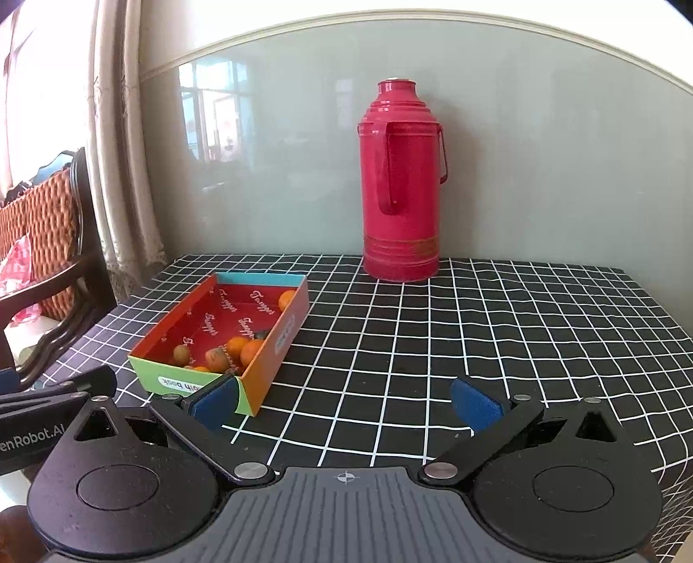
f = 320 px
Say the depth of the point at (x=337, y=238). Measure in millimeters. Depth: 728mm.
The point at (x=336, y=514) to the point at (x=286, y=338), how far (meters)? I'd say 0.376m.
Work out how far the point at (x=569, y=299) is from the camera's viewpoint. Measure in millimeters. Depth: 485mm.
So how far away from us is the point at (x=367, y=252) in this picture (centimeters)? The point at (x=367, y=252) sits about 60.8cm away.
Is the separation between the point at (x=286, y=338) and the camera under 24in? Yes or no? yes
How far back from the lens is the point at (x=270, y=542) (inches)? About 1.5in from the camera.
